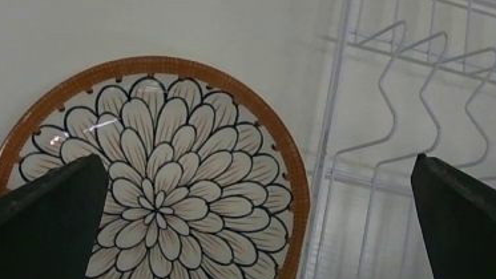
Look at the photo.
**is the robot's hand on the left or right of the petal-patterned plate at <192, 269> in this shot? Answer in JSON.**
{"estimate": "right"}

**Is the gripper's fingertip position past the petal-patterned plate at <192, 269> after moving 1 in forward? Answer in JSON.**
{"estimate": false}

